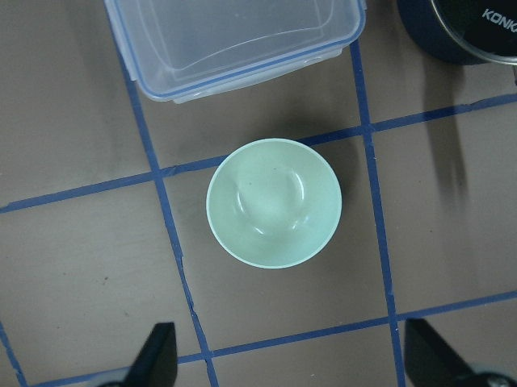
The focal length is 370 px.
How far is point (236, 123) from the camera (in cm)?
41.2
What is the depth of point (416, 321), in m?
0.14
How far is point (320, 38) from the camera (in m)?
0.39
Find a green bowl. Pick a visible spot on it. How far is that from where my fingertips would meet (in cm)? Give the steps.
Where the fingertips would meet: pixel (288, 331), depth ≈ 16.0 cm
Green bowl: pixel (273, 197), depth ≈ 42.8 cm
Forward = object depth − fingertip depth = 42.8 − 16.0 = 26.8 cm
Right of the fingertips ≈ 0.1 cm
Down from the fingertips ≈ -5.3 cm
Total distance = √(forward² + right² + down²) = √(26.8² + 0.1² + (-5.3)²) = 27.3 cm
